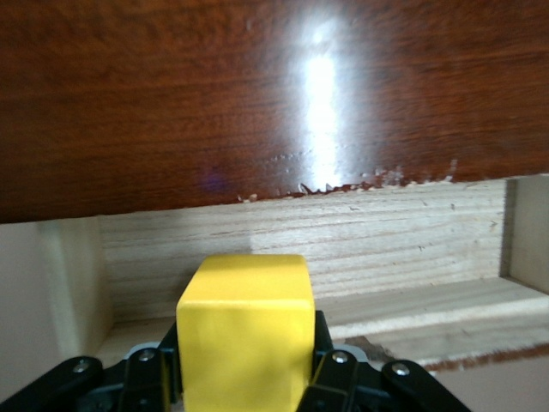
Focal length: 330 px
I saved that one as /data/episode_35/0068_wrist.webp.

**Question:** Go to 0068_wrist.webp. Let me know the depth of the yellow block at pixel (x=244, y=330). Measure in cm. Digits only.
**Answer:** 11.8

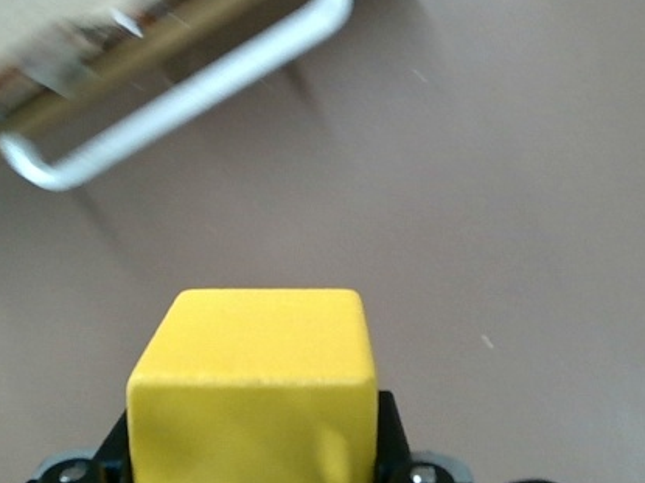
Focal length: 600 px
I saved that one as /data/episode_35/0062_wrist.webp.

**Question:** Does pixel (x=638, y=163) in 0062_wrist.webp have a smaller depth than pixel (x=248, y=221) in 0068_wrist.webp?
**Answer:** No.

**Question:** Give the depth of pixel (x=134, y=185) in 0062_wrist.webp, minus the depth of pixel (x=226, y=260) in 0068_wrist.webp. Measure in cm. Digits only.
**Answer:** 26.0

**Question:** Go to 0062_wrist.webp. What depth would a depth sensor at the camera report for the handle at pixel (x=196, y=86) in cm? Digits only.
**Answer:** 25.3

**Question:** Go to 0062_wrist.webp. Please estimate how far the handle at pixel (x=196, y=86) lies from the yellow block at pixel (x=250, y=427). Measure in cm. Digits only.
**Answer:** 17.2

